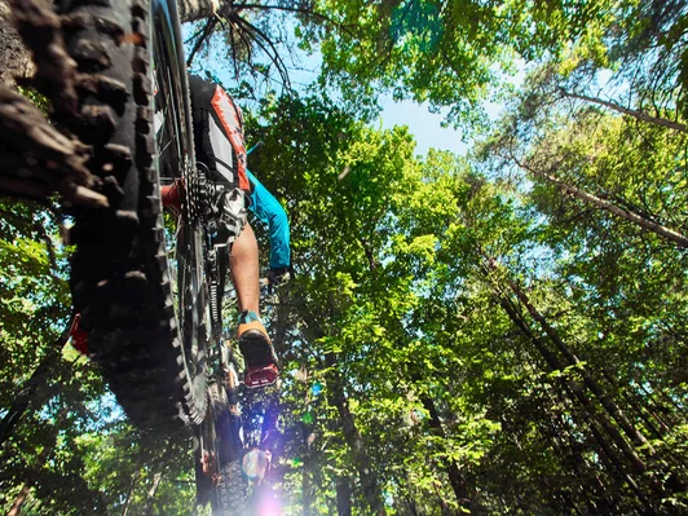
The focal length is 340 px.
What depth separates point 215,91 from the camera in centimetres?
289

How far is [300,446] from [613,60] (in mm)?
12004

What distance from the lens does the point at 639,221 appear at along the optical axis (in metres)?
9.28

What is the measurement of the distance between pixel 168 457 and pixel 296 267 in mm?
7427

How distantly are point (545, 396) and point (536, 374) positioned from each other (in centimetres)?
110

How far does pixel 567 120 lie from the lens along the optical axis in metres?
12.0

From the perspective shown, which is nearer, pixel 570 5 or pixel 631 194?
pixel 570 5

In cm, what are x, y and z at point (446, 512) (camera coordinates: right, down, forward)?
(252, 623, 826)

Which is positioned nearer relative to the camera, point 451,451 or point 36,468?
point 451,451

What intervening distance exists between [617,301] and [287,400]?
1074 cm

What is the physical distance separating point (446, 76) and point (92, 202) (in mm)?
9703

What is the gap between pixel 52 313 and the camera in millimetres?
8061

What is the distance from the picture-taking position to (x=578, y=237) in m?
11.4

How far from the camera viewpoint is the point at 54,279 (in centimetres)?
548

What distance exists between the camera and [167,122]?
7.73 ft

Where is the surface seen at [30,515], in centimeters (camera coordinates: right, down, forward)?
(-1179, 968, 1306)

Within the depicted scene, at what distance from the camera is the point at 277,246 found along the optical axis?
9.83ft

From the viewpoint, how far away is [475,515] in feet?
27.2

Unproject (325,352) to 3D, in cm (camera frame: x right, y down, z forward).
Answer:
(-37, 190, 684)

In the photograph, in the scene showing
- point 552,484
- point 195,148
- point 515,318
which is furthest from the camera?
point 515,318

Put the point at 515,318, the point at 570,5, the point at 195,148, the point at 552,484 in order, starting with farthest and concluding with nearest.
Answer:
the point at 515,318, the point at 552,484, the point at 570,5, the point at 195,148

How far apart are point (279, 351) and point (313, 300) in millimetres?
1807

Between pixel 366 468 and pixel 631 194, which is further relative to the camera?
pixel 631 194
